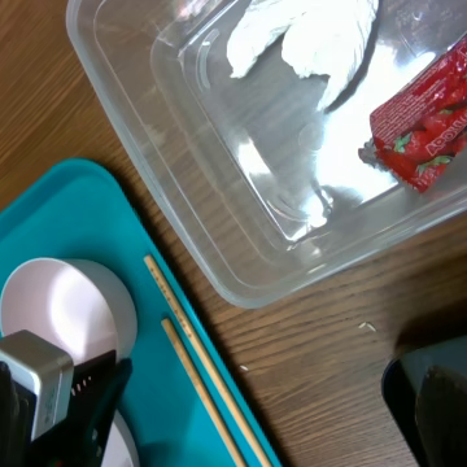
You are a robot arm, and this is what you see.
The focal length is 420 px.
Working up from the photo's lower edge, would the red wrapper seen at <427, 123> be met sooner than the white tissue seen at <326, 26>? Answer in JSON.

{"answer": "yes"}

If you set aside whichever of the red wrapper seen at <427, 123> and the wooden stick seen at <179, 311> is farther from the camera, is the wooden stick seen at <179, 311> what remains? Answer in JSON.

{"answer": "no"}

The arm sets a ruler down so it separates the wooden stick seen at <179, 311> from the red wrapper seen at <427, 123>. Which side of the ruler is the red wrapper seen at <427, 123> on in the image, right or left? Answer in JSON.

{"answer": "right"}

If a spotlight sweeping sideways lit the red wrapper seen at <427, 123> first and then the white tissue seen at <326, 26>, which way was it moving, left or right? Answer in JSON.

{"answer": "left"}

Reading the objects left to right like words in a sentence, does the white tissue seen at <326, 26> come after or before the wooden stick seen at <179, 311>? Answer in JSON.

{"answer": "after"}

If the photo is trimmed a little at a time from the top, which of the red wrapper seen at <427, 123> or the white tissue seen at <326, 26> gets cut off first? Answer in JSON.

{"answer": "the white tissue"}

